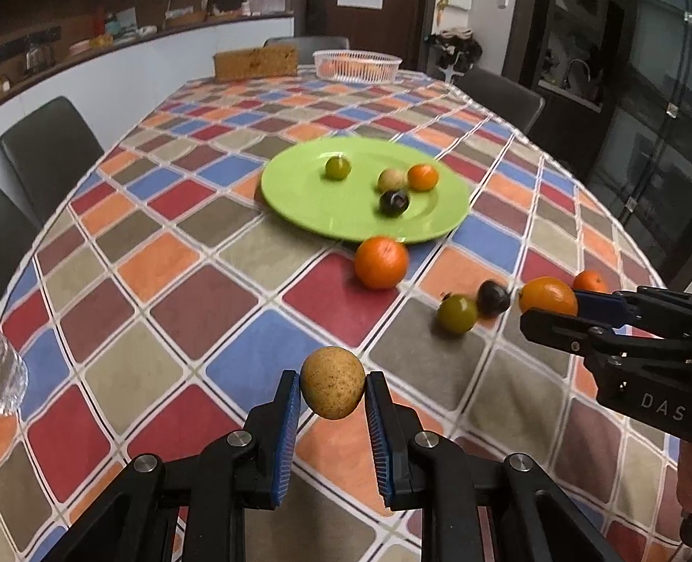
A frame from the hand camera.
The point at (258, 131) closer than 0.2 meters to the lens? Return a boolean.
False
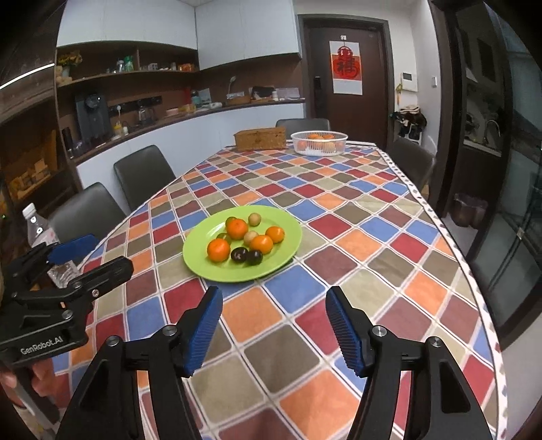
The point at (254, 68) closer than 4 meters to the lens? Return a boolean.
True
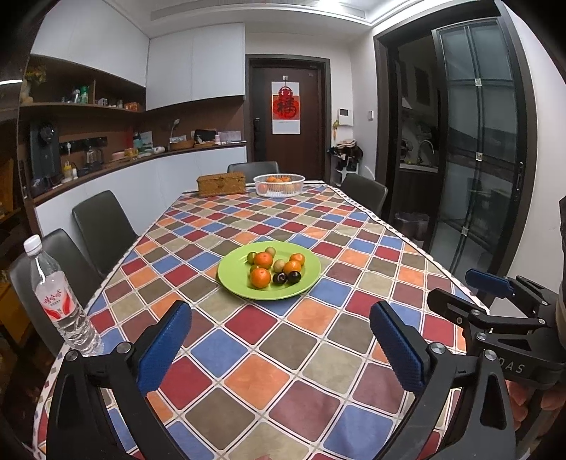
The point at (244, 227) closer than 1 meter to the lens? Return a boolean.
True
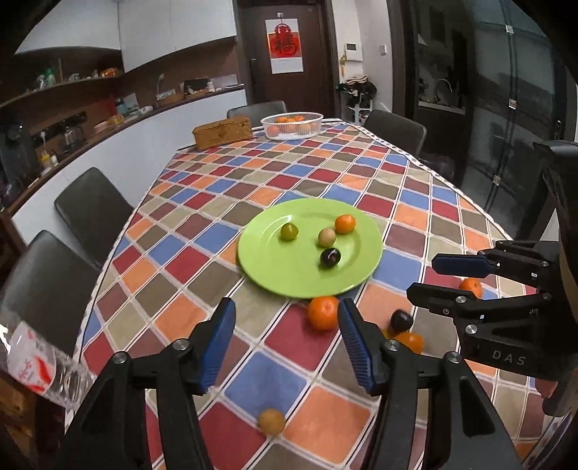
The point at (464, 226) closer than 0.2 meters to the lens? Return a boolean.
False
